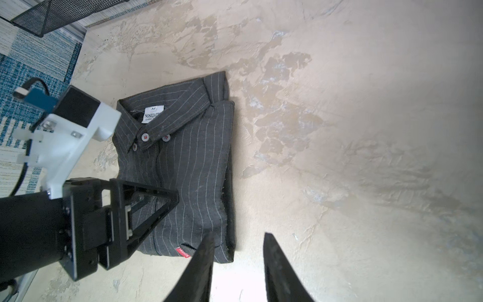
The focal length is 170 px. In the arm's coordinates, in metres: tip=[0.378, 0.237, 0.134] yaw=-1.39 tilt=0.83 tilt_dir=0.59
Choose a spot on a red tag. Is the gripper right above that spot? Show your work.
Red tag: pixel (180, 251)
Going straight down, the gripper lands at: (276, 222)
Offset right in the picture ~ -0.114 m
Offset up in the picture ~ -0.032 m
Picture right, in the arm's axes = (cos(yaw), sin(yaw)) = (cos(-1.39), sin(-1.39)) = (0.180, -0.984)
Picture up, in the arm's axes = (-sin(yaw), cos(yaw)) = (0.984, 0.180)
Move = offset right * picture right + offset up * picture up = -0.114 * (0.180, -0.984) + (-0.032) * (0.984, 0.180) = (-0.052, 0.106) m
Goal = tip + move = (0.378, 0.237) + (-0.052, 0.106) = (0.326, 0.343) m
Distance to move = sqrt((-0.052)**2 + 0.106**2) = 0.118 m
Lined up (within 0.02 m)? 0.118 >= 0.02, so no
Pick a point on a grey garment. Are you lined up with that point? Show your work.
Grey garment: pixel (187, 164)
Going straight down, the gripper lands at: (276, 222)
Offset right in the picture ~ -0.105 m
Offset up in the picture ~ 0.066 m
Picture right, in the arm's axes = (cos(yaw), sin(yaw)) = (cos(-1.39), sin(-1.39)) = (0.180, -0.984)
Picture up, in the arm's axes = (-sin(yaw), cos(yaw)) = (0.984, 0.180)
Move = offset right * picture right + offset up * picture up = -0.105 * (0.180, -0.984) + 0.066 * (0.984, 0.180) = (0.046, 0.115) m
Goal = tip + move = (0.378, 0.237) + (0.046, 0.115) = (0.424, 0.352) m
Distance to move = sqrt(0.046**2 + 0.115**2) = 0.124 m
Lined up (within 0.02 m)? 0.124 >= 0.02, so no
